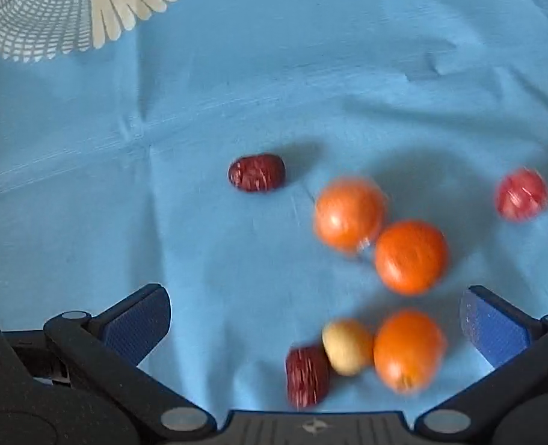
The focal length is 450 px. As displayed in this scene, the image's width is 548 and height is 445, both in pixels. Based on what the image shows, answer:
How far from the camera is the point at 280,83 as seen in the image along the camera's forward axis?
0.276 meters

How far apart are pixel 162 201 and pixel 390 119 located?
0.145 meters

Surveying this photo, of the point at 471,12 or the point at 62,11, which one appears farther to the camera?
the point at 62,11

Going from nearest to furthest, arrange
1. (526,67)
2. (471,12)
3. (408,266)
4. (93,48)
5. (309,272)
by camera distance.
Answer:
(408,266) < (309,272) < (526,67) < (471,12) < (93,48)

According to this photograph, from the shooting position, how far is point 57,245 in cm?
25.7

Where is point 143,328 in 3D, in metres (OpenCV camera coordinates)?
(-0.037, 0.030, 0.121)

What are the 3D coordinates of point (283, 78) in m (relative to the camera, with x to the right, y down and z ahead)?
(0.005, -0.092, 0.278)

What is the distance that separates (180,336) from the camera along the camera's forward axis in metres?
0.230

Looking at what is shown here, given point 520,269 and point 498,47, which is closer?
point 520,269

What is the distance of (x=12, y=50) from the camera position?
0.323 metres

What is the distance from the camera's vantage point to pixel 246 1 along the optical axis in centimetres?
30.7

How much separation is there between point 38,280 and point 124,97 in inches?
5.29

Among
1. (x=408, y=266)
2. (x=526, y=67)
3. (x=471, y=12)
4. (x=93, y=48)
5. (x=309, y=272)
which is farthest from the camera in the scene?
(x=93, y=48)

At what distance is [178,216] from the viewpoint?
254 millimetres

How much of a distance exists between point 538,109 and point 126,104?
0.908 ft

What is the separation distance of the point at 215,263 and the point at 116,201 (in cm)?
7.5

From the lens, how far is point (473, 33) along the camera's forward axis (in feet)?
0.902

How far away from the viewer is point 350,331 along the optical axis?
8.04 inches

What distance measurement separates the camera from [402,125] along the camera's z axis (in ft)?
0.839

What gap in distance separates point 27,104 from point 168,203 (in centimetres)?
15.5

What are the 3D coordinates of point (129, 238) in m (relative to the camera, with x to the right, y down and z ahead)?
(-0.085, 0.010, 0.253)

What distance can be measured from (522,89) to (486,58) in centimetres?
3.3

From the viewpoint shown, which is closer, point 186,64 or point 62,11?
point 186,64
